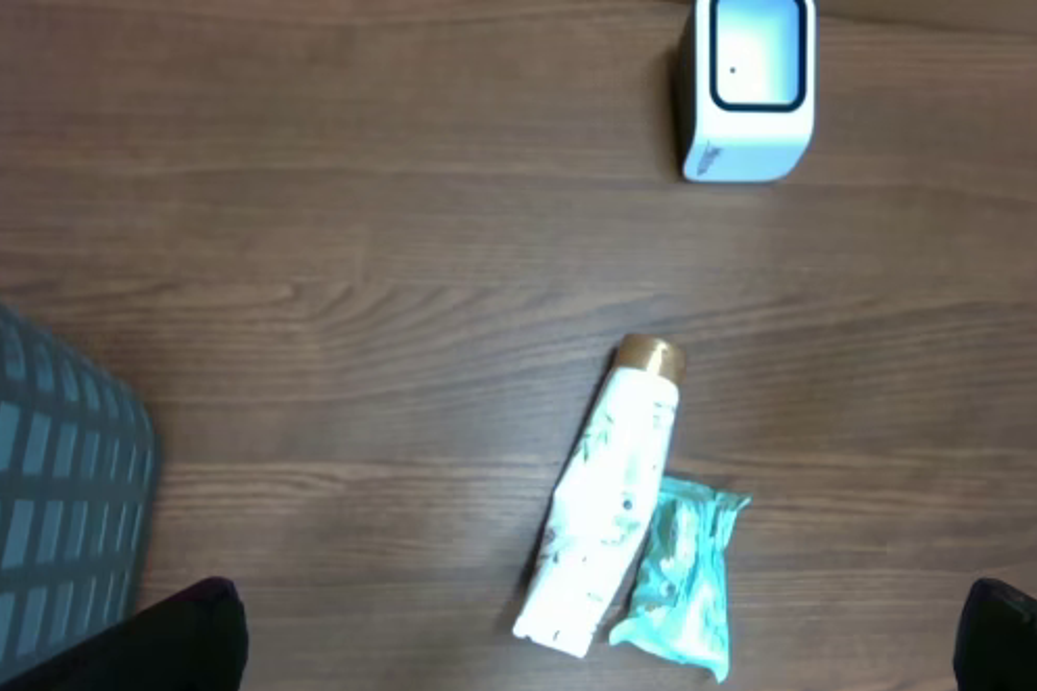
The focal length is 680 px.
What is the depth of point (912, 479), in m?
0.51
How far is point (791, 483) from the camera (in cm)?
49.3
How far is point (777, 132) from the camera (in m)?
0.48
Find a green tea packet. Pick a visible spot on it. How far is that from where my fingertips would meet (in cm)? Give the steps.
Where the fingertips would meet: at (584, 617), depth ≈ 9.5 cm
Green tea packet: at (677, 627), depth ≈ 42.5 cm
Ahead = object depth - fingertip depth = 42.5 - 9.5 = 33.0 cm
Right of the fingertips ≈ 5.5 cm
Down from the fingertips ≈ 12.3 cm
Total distance = √(ahead² + right² + down²) = √(33.0² + 5.5² + 12.3²) = 35.6 cm
